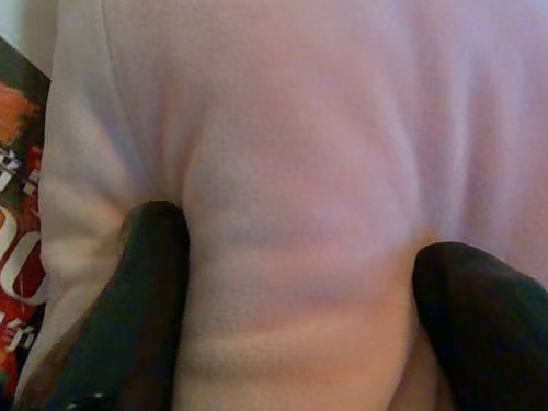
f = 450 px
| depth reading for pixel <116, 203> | 10.0 cm |
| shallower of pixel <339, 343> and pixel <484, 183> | pixel <339, 343> |
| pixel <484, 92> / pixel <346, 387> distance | 6.7 cm |
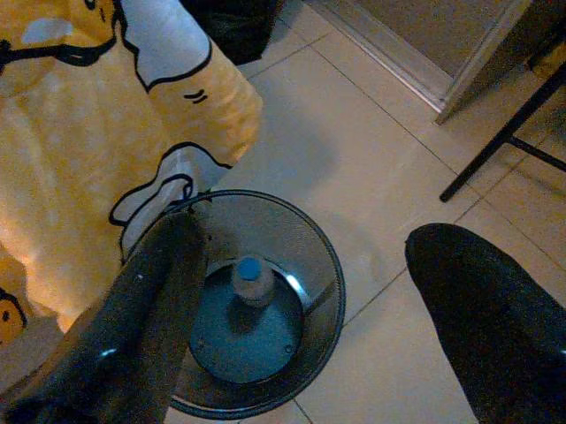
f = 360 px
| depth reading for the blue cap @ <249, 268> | 50.2 cm |
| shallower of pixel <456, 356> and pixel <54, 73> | pixel <456, 356> |
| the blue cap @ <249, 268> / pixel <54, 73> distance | 33.3 cm |
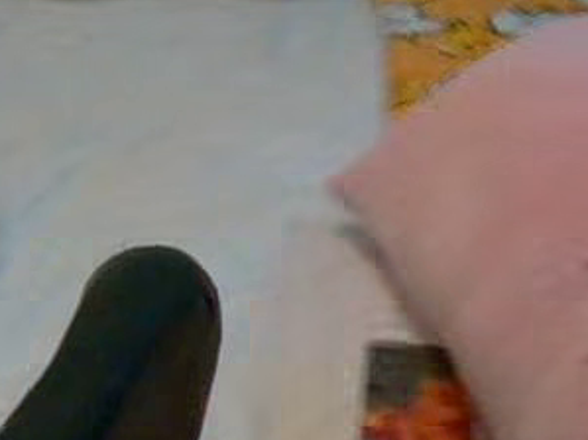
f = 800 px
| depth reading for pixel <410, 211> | 40.4 cm |
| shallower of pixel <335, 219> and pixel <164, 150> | pixel <335, 219> |
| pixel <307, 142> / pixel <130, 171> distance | 15.0 cm |
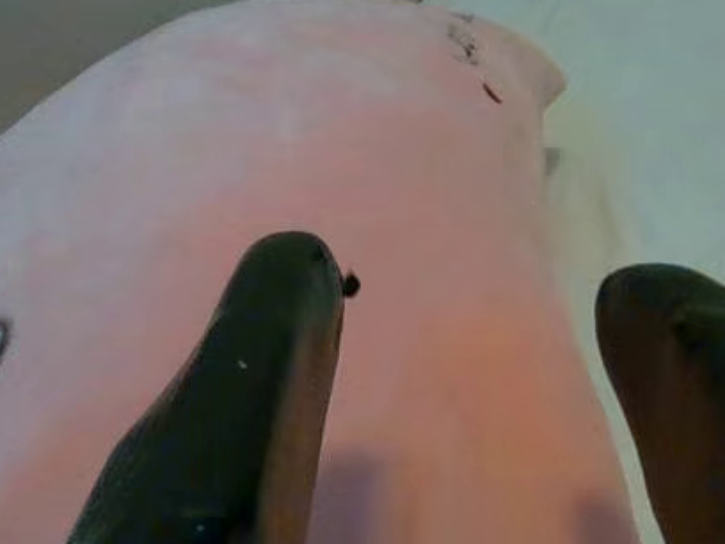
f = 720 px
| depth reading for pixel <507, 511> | 13.6 cm |
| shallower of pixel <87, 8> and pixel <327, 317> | pixel <327, 317> |
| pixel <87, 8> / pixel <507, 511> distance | 37.8 cm |
